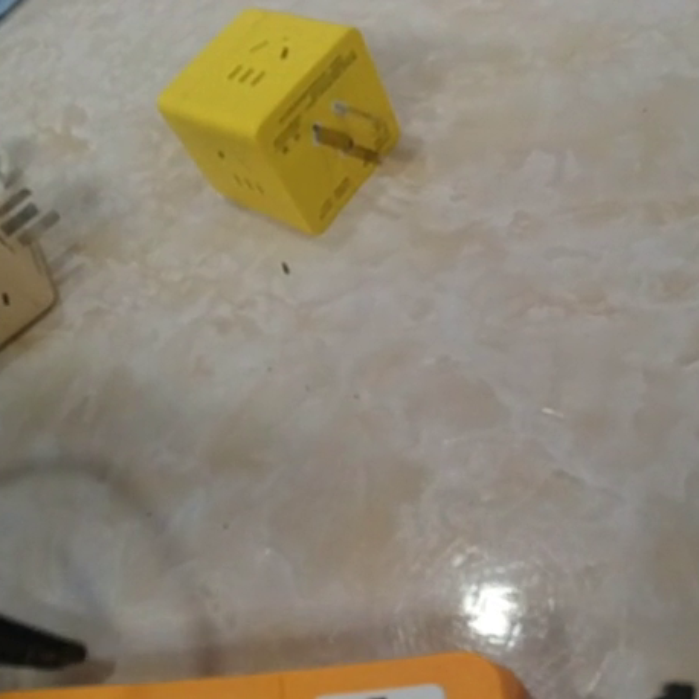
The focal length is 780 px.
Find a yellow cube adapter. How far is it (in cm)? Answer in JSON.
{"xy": [280, 110], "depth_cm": 25.3}
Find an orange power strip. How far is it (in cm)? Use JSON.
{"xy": [446, 693], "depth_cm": 17.6}
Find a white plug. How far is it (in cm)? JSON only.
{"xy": [2, 278], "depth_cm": 29.1}
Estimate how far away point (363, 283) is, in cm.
28.1
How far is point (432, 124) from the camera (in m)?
0.312
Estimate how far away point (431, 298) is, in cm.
27.0
